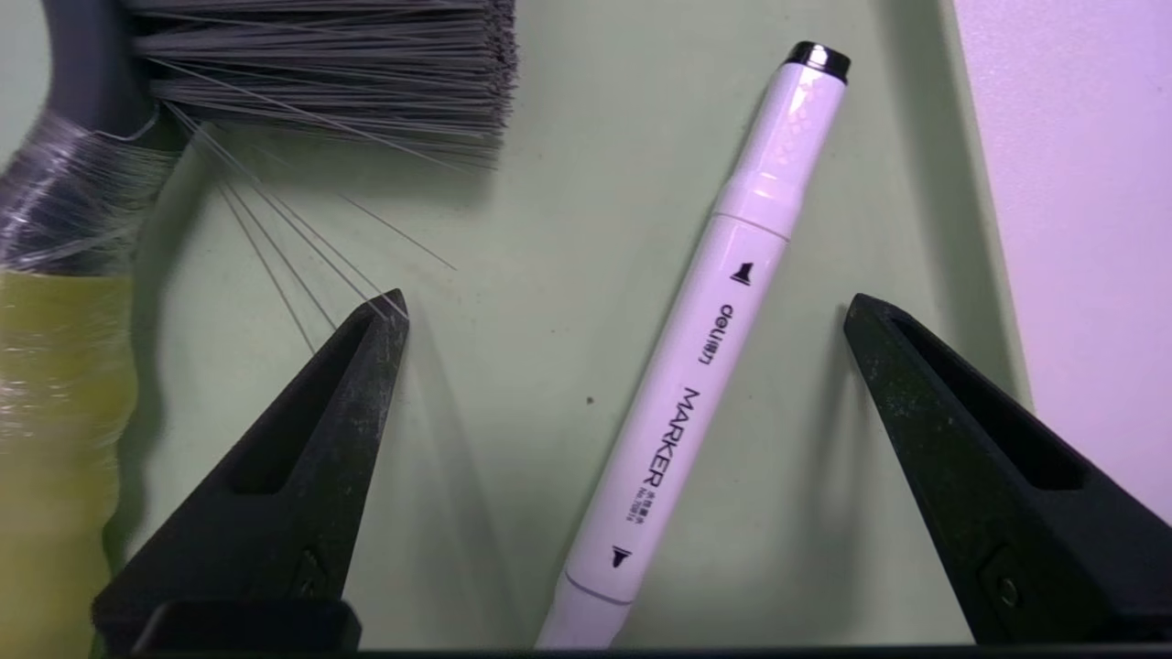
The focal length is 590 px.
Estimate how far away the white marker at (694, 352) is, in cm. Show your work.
True size ≈ 1.5 cm
Edge pixels: (660, 338), (733, 369)
Apparent size = √((733 - 660)² + (369 - 338)²) = 79 px
Distance = focal length × true size / apparent size = 590 × 1.5 / 79 = 11.2 cm
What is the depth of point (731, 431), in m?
0.131
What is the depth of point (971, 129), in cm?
12.0
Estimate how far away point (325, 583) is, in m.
0.081
